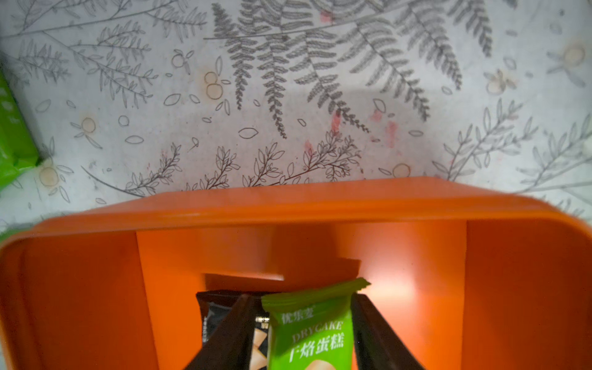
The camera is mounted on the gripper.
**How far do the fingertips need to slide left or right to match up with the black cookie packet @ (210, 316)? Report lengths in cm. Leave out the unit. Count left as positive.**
4.8

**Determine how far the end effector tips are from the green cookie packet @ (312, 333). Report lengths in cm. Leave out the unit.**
1.6

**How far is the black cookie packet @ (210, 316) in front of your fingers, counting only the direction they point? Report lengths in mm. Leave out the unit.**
8

